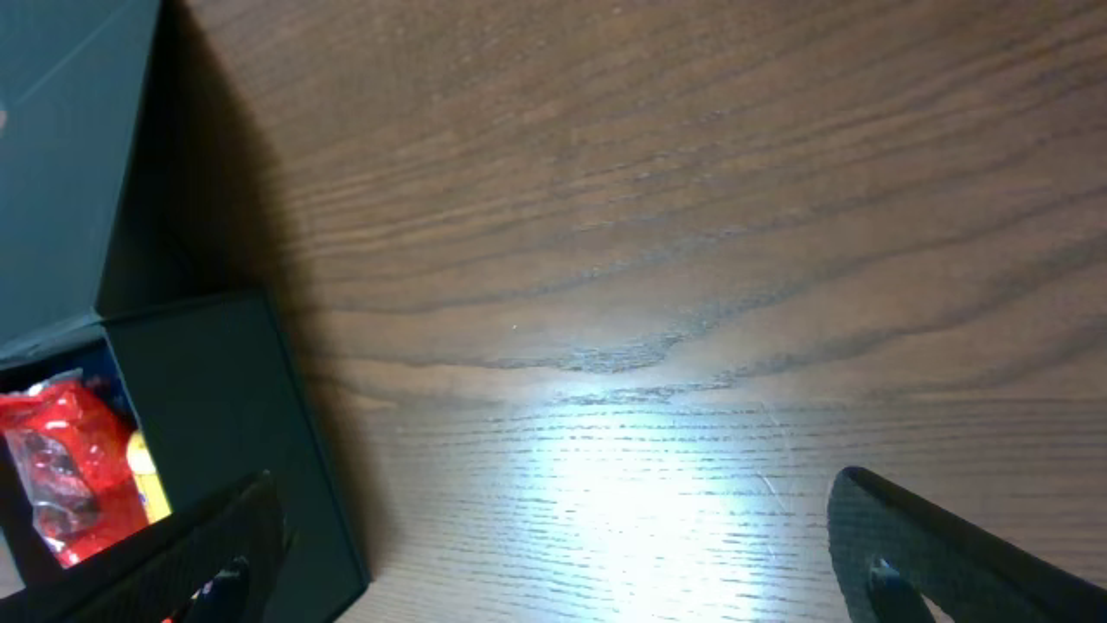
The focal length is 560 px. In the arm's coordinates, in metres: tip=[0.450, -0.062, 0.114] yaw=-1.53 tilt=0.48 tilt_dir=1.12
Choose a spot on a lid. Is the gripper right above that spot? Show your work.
Lid: pixel (75, 42)
Spot straight below the gripper: (691, 340)
Offset right in the image: about -0.367 m
Offset up in the image: about 0.139 m
Image right, in the arm's axes = (cos(yaw), sin(yaw)) = (cos(-1.53), sin(-1.53)) = (0.041, -0.999)
Image up, in the arm's axes = (-sin(yaw), cos(yaw)) = (0.999, 0.041)
Move = offset right * image right + offset up * image up = -0.367 * (0.041, -0.999) + 0.139 * (0.999, 0.041) = (0.124, 0.372) m
New position = tip + move = (0.450, -0.062) + (0.124, 0.372) = (0.574, 0.310) m
Length of the move = sqrt(0.124^2 + 0.372^2) = 0.392 m
Lined up (within 0.02 m)? 0.392 >= 0.02, so no
